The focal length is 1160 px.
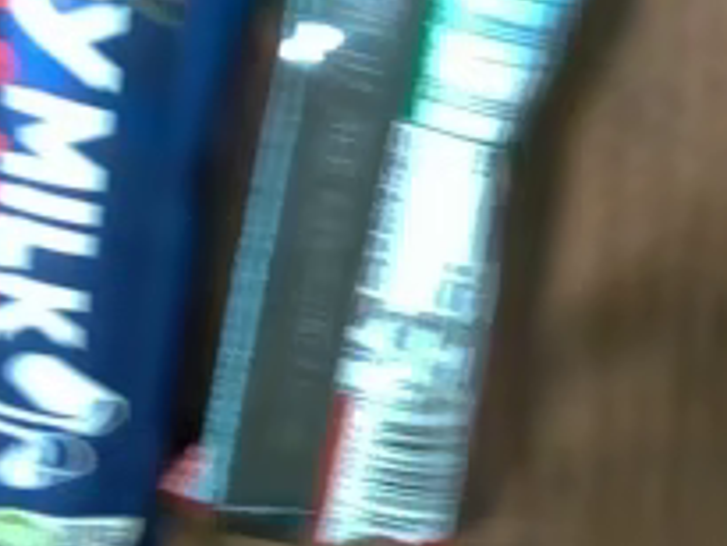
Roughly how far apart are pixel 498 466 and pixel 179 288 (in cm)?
5.6

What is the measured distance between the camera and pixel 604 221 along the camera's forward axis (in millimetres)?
148

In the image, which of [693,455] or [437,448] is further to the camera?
[693,455]

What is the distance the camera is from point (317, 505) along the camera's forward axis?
0.481ft

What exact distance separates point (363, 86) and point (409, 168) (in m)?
0.010

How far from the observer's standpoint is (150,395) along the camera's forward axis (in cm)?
14.0

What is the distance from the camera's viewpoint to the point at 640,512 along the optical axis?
0.551 ft

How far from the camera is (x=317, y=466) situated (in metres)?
0.143

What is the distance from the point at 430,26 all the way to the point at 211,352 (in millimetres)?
51

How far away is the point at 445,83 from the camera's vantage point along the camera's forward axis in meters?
0.119

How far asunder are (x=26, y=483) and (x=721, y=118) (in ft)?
0.319

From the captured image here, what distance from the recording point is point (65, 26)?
0.384ft

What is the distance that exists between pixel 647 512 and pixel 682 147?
2.20 inches

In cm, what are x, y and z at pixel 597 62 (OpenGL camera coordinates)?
(2.8, 2.6, -13.9)

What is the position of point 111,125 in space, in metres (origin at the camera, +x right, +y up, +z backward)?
(-0.027, 0.016, -0.122)

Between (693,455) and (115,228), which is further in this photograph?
(693,455)

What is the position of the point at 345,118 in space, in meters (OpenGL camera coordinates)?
(-0.002, 0.016, -0.121)

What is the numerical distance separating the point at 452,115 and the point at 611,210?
1.43 inches

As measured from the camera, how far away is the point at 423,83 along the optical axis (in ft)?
0.391

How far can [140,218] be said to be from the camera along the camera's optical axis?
0.127 m
